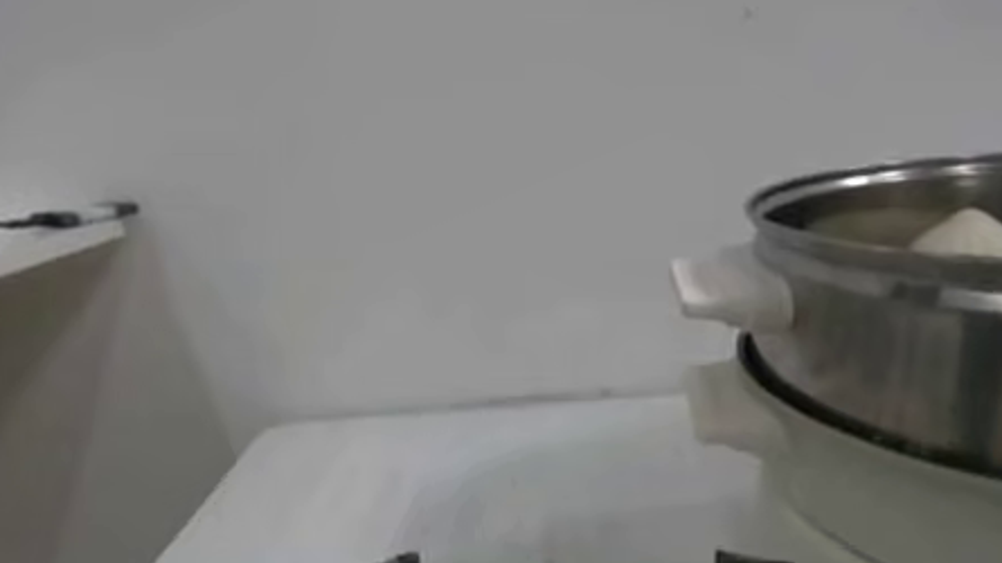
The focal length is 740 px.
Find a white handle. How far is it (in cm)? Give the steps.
Position in the image: (732, 291)
Edge pixels: (680, 303), (786, 282)
Apparent span = √((786 - 680)² + (303 - 282)²) = 108 px
Actual span ≈ 4.4 cm
Distance = focal length · actual span / apparent span = 740 · 4.4 / 108 = 30.1 cm
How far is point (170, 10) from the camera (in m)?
0.60
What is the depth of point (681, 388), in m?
0.70
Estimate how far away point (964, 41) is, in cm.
58.6
